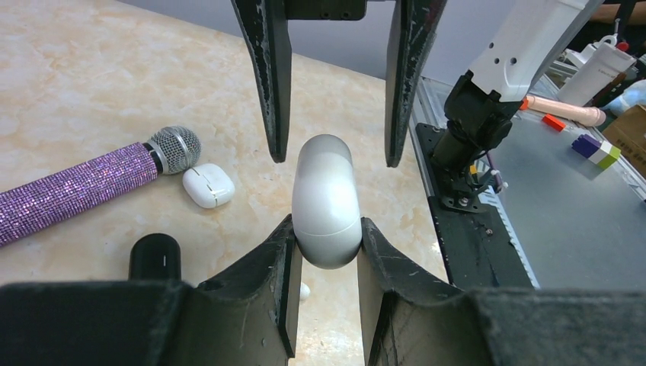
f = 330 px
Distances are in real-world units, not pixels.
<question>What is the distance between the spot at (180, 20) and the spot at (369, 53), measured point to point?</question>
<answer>about 38.4 cm</answer>
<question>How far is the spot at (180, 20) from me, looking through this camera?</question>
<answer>about 61.6 cm</answer>
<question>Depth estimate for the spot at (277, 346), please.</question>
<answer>about 10.0 cm</answer>
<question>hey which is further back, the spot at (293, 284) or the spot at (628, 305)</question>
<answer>the spot at (293, 284)</answer>
